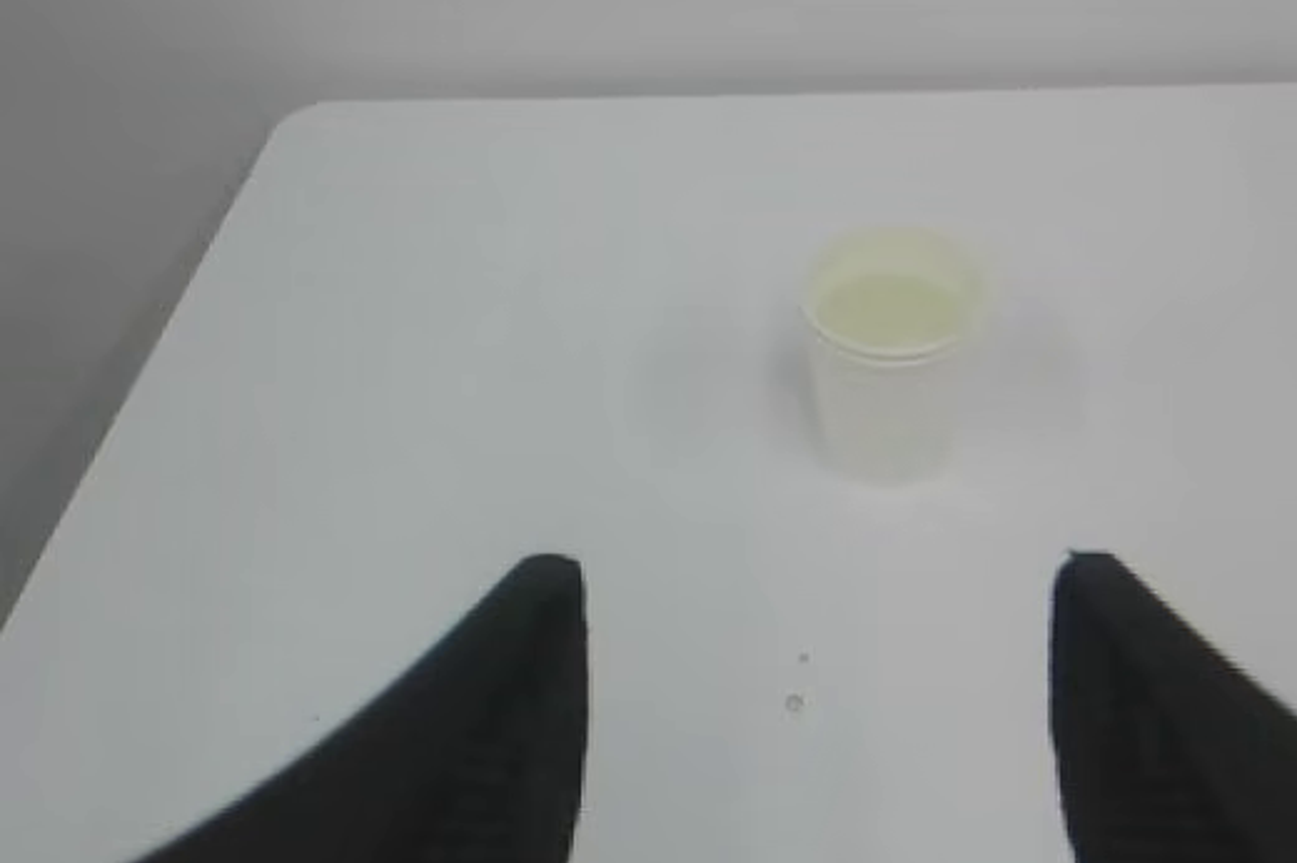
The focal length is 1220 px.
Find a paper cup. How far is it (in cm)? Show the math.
Location: (894, 293)
Edges: (892, 230), (892, 482)
Size in pixels = 482 − 230 = 252 px
True size ≈ 9.8 cm
Depth = focal length × true size ÷ size in pixels = 1220 × 9.8 ÷ 252 = 47.4 cm
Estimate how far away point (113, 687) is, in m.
0.43
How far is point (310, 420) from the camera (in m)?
0.52
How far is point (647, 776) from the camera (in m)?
0.40
